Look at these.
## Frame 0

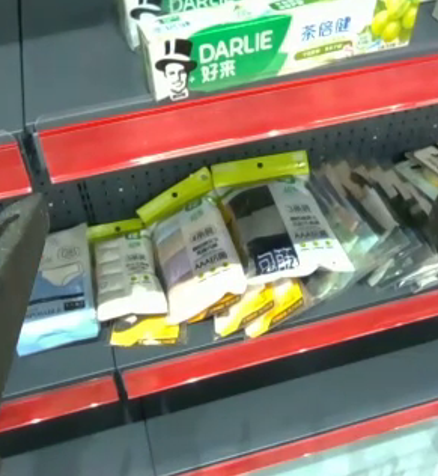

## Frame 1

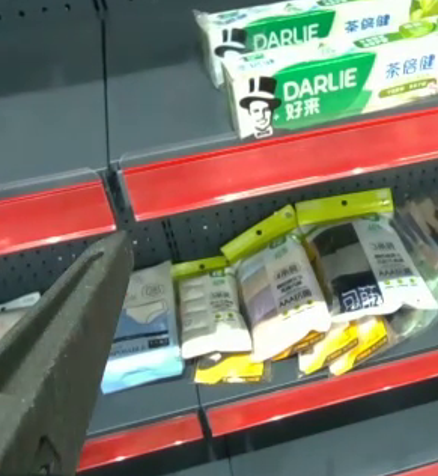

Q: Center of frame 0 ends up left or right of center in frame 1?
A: Right.
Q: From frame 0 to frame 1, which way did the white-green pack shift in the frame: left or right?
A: Right.
